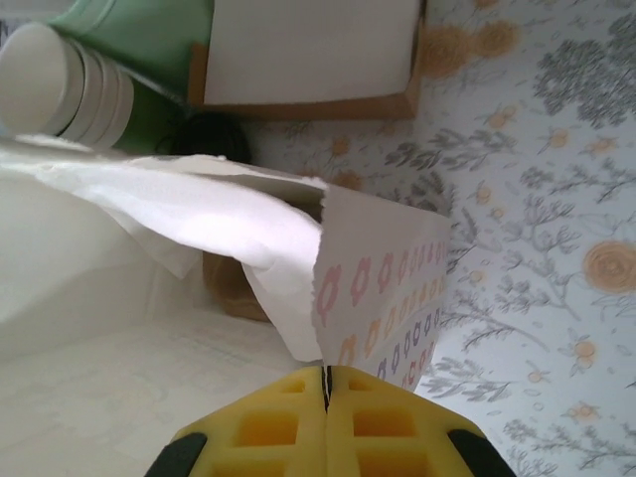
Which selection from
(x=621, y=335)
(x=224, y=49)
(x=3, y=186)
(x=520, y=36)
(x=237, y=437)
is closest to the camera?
(x=237, y=437)

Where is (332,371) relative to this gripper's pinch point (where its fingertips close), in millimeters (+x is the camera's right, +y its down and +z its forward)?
(1, -6, -8)

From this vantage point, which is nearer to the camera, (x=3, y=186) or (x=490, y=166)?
(x=3, y=186)

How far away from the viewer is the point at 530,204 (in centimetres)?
30.8

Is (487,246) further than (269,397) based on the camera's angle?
Yes

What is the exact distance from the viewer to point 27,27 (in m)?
0.296

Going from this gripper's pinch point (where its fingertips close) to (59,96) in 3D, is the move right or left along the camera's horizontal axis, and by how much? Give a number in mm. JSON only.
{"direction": "left", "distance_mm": 193}

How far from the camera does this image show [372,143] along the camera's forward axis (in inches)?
14.02

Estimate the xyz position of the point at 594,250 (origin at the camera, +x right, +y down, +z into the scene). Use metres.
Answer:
(0.208, 0.010, 0.291)

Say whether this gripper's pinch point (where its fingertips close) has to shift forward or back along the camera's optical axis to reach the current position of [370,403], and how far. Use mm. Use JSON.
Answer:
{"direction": "back", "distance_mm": 22}

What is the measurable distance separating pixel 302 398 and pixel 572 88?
33.4 cm

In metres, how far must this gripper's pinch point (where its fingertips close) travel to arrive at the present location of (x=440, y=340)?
0.264

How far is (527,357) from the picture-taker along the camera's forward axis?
30.7 centimetres

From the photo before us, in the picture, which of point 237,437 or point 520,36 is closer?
point 237,437

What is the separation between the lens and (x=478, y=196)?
1.057 ft

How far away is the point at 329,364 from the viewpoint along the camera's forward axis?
9.7 cm

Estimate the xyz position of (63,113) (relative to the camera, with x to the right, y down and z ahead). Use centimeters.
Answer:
(-19.2, -9.3, 28.6)

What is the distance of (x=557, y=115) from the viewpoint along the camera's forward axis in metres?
0.302

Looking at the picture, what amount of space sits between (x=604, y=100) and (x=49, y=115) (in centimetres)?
41.8

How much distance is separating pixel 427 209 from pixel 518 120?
0.100 m

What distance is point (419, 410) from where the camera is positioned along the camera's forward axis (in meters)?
0.069

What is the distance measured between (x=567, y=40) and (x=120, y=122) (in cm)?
36.8

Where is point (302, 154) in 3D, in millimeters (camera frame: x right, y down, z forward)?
(-18, -82, 382)

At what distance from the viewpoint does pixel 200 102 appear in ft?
1.219

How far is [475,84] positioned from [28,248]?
1.128ft

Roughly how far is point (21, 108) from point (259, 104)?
0.613ft

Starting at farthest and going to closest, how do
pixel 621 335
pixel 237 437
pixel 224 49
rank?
1. pixel 224 49
2. pixel 621 335
3. pixel 237 437
